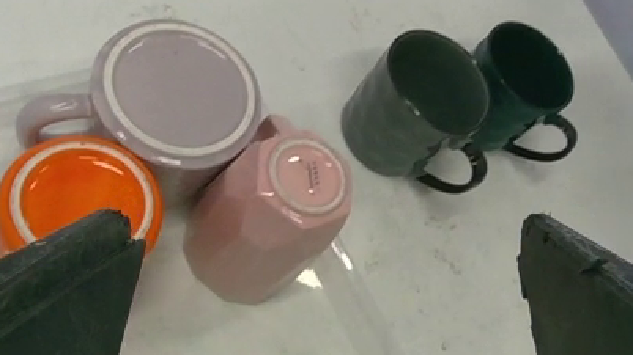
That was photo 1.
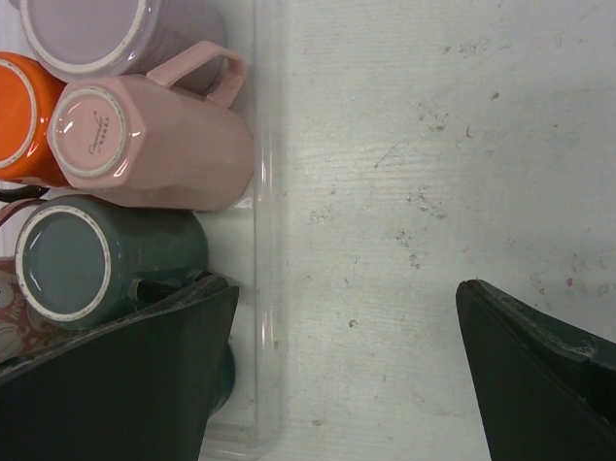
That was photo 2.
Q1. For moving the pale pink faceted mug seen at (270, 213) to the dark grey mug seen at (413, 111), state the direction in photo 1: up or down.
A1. Up

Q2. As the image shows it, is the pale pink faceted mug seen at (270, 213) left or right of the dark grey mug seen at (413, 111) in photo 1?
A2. Left

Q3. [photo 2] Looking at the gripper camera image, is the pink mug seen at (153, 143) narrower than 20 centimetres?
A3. Yes

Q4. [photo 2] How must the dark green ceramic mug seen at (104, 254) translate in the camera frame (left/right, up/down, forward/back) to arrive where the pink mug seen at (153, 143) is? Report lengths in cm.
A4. Right by 4.2 centimetres / up by 6.0 centimetres / back by 2.7 centimetres

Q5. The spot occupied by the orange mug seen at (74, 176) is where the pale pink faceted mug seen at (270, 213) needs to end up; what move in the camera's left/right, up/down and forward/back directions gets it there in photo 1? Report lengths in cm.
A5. Left by 10.0 centimetres / up by 2.0 centimetres / back by 1.7 centimetres

